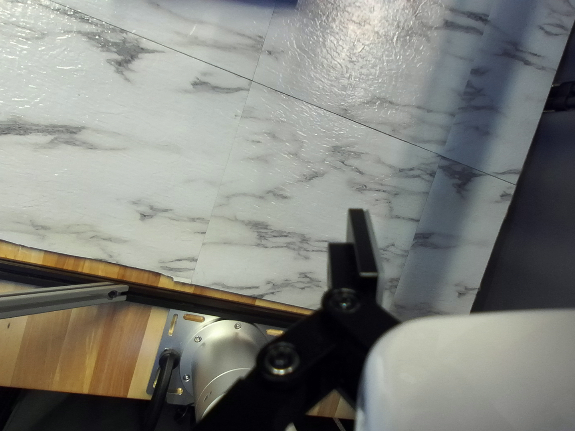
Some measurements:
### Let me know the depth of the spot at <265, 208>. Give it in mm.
Estimated at 576 mm.

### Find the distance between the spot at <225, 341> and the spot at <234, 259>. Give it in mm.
Looks like 108 mm.

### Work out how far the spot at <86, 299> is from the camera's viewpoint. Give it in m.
The camera is 0.485 m from the spot at <86, 299>.

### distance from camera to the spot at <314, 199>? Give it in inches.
About 23.3 in from the camera.

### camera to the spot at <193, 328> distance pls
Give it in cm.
57.8 cm, roughly.

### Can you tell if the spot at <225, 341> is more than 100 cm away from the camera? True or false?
false

